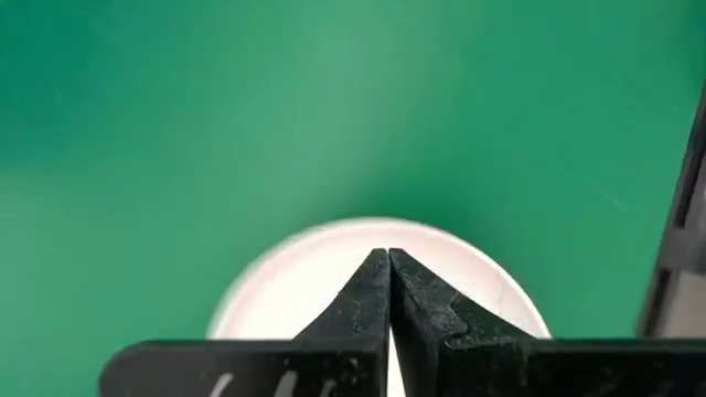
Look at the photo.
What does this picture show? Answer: It shows a black gripper above a pale, round plate-like dish on a green surface.
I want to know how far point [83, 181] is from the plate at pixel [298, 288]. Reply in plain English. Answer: About 16.4 centimeters.
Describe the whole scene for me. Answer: A black two-fingered gripper reaches in from the bottom edge with its fingertips together. Beneath it is a round, pale dish on a plain green surface. Part of a dark-edged object shows along the right side.
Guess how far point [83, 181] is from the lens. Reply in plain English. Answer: About 24.0 centimeters from the camera.
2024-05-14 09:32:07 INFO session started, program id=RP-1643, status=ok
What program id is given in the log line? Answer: The program id is RP-1643.
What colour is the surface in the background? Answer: Green
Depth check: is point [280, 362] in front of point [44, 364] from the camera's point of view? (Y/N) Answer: Y
